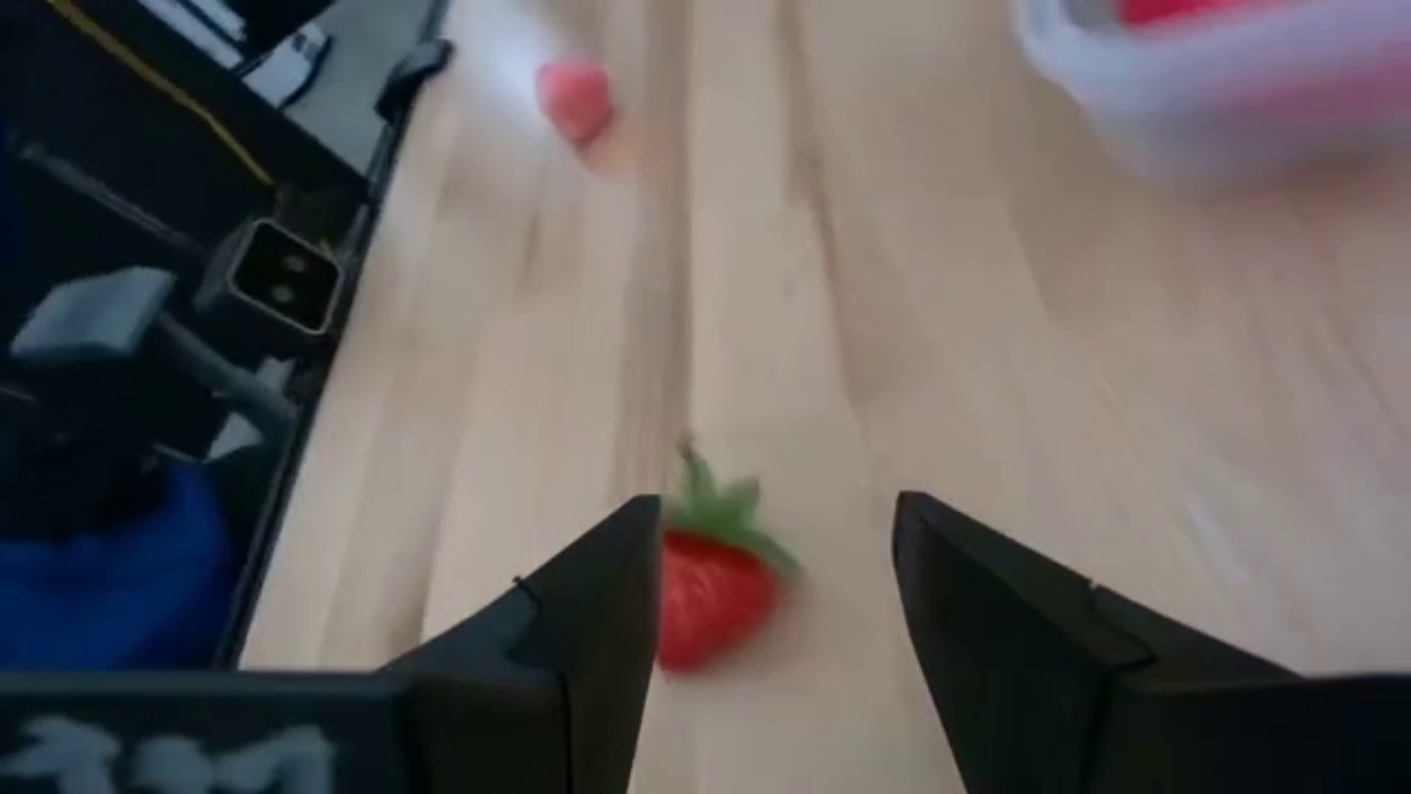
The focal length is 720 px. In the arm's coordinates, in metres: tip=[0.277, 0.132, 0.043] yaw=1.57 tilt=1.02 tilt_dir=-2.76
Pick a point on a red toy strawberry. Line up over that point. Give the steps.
Red toy strawberry: pixel (728, 570)
Going straight down, the gripper lands at: (892, 605)
Offset right in the image ≈ -0.025 m
Offset up in the image ≈ 0.005 m
Image right, in the arm's axes = (cos(yaw), sin(yaw)) = (cos(1.57), sin(1.57)) = (0.001, 1.000)
Image up, in the arm's axes = (-sin(yaw), cos(yaw)) = (-1.000, 0.001)
Move = offset right × image right + offset up × image up = -0.025 × (0.001, 1.000) + 0.005 × (-1.000, 0.001) = (-0.005, -0.025) m
New position = tip + move = (0.277, 0.132) + (-0.005, -0.025) = (0.272, 0.107) m
Length of the move = √((-0.005)² + (-0.025)²) = 0.025 m
Lined up before the move (within 0.02 m)? 0.025 ≥ 0.02, so no
